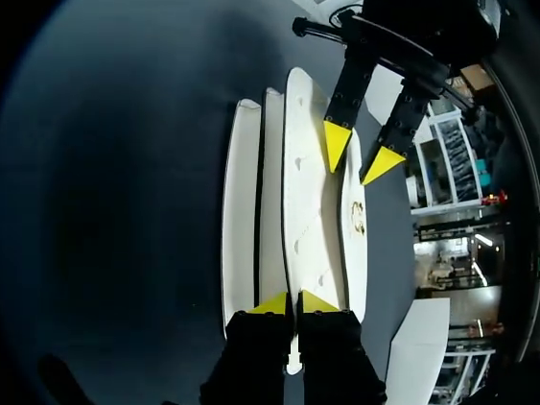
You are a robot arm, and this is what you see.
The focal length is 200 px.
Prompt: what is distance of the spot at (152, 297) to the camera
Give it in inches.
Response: 4 inches

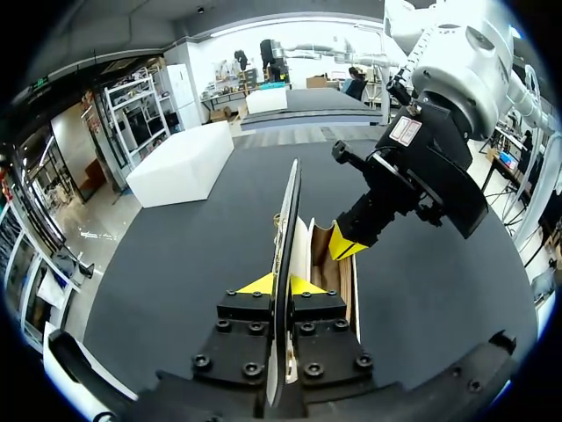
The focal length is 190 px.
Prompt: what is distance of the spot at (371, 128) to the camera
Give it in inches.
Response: 33 inches

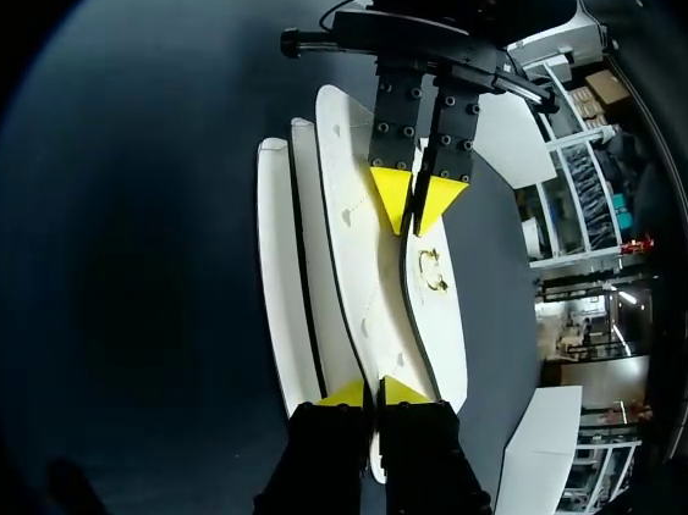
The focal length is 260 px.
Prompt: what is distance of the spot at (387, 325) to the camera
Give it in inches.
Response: 5 inches

